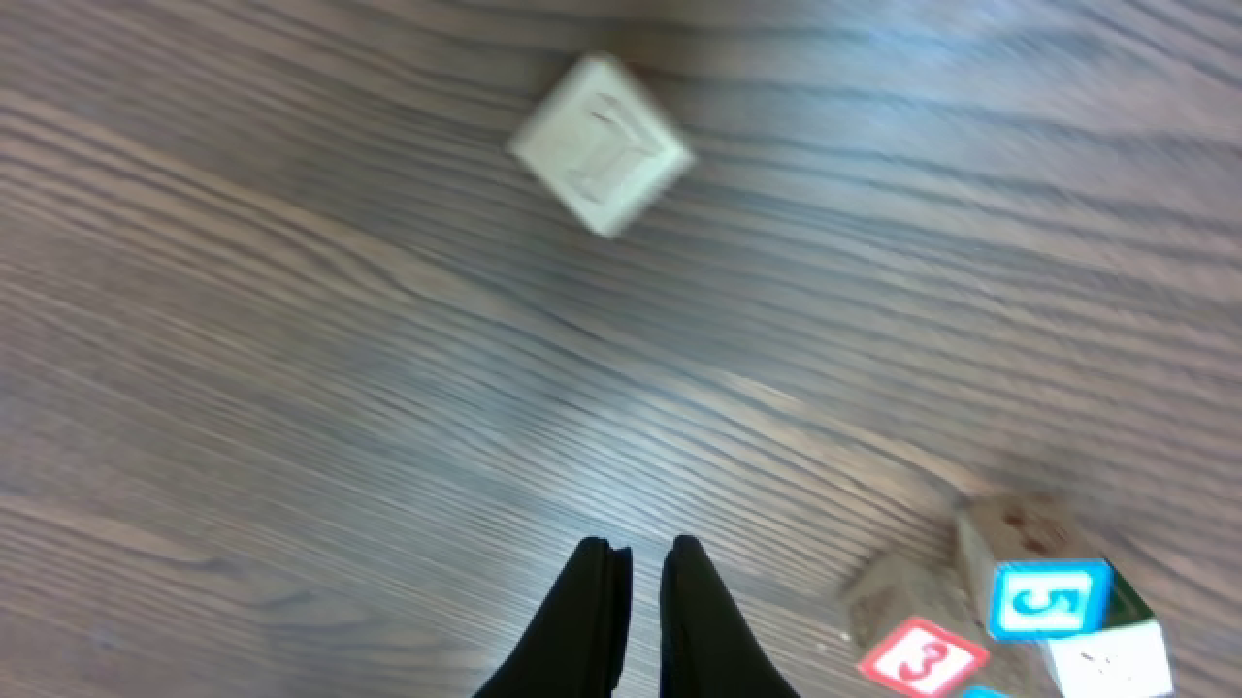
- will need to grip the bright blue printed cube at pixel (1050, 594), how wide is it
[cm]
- I'd say 3.2 cm.
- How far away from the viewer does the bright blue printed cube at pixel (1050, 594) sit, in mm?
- The depth is 186 mm.
